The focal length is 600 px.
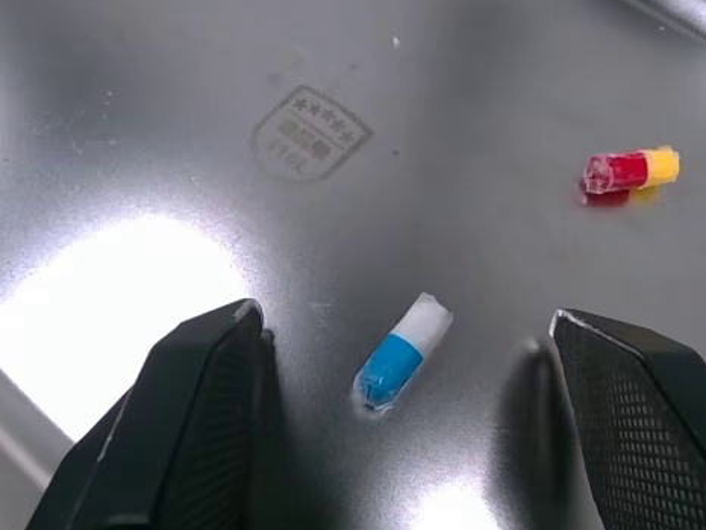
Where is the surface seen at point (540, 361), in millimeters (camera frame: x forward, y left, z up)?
(108, -35, -18)

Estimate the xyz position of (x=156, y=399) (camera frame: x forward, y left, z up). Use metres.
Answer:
(0.067, 0.023, -0.016)

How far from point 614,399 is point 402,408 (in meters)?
0.036

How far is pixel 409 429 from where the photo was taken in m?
0.100

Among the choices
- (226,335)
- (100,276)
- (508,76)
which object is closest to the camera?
(226,335)

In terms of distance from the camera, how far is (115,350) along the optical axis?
10.2cm

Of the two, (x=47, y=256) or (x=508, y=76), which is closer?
(x=47, y=256)

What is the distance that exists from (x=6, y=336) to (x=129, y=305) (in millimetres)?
21

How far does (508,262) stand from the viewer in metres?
0.116

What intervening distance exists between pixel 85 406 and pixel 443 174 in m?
0.081

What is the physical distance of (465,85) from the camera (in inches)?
5.30

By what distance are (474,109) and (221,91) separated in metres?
0.056

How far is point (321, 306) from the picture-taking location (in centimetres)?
10.8

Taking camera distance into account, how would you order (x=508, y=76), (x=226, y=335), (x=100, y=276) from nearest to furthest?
(x=226, y=335) < (x=100, y=276) < (x=508, y=76)

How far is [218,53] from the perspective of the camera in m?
0.133

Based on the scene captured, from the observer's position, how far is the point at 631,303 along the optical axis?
0.114 metres

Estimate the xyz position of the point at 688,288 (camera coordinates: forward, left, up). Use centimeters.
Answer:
(11.7, -6.8, -0.5)

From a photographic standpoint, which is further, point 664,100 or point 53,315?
point 664,100

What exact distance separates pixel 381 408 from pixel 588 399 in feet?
0.114

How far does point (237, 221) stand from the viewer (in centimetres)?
11.5

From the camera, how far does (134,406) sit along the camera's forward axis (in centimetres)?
6.6

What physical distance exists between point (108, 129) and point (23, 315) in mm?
42
